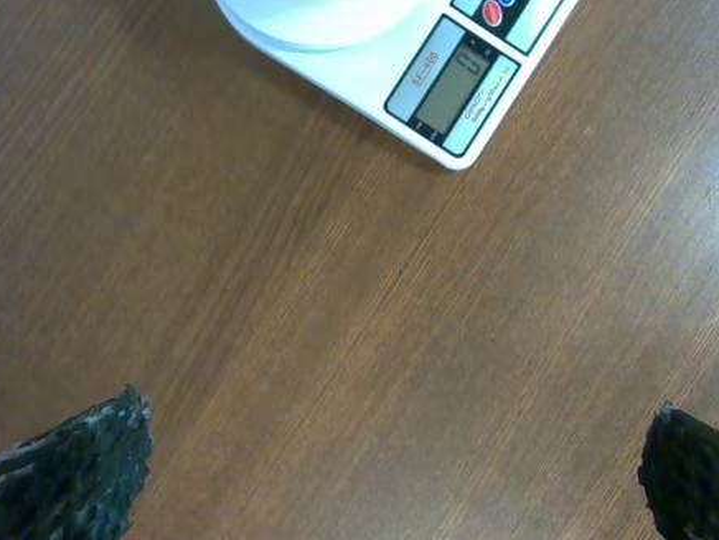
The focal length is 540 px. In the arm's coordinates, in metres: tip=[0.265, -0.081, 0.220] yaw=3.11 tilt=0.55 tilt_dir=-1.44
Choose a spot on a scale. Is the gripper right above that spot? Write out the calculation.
Scale: pixel (424, 47)
Going straight down, the gripper lands at: (438, 331)
Error right in the picture ≈ -0.008 m
Error up in the picture ≈ 0.167 m
Picture right, in the arm's axes = (cos(yaw), sin(yaw)) = (cos(3.11), sin(3.11)) = (-1.000, 0.032)
Picture up, in the arm's axes = (-sin(yaw), cos(yaw)) = (-0.032, -1.000)
Move = error right · picture right + error up · picture up = -0.008 · (-1.000, 0.032) + 0.167 · (-0.032, -1.000) = (0.003, -0.167) m
Target = tip + move = (0.265, -0.081) + (0.003, -0.167) = (0.268, -0.248) m
Distance to move = √(0.003² + (-0.167)²) = 0.167 m
Lined up (within 0.02 m)? 0.167 ≥ 0.02, so no
